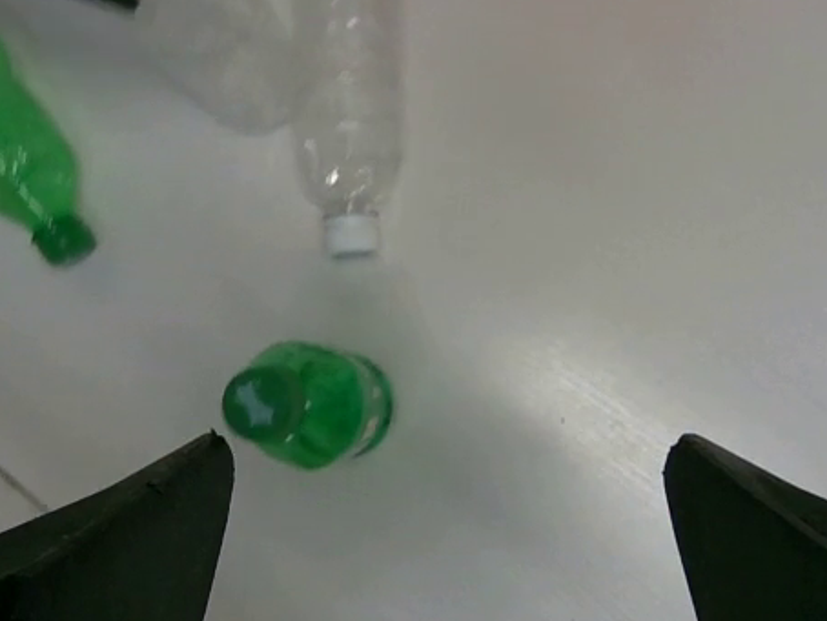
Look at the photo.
<question>in the photo, which way should the gripper shift sideways to get in line with the white-capped bottle @ (348, 119)?
A) right
B) left</question>
<answer>B)</answer>
<question>Tell me whether the green bottle @ (4, 144) is left or right of the white-capped bottle @ (348, 119) in the image.
A) right
B) left</question>
<answer>B)</answer>
